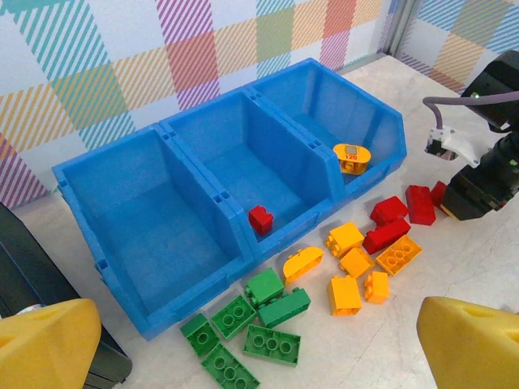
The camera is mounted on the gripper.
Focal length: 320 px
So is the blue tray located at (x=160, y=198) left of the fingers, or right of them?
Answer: Left.
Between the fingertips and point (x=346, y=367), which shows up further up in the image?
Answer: The fingertips.
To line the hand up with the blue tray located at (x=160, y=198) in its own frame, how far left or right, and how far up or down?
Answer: Left by 6.0 inches and down by 6.2 inches.
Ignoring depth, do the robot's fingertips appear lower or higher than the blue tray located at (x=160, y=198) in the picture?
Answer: Lower.
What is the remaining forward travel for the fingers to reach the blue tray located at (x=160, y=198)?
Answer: 15.4 inches.
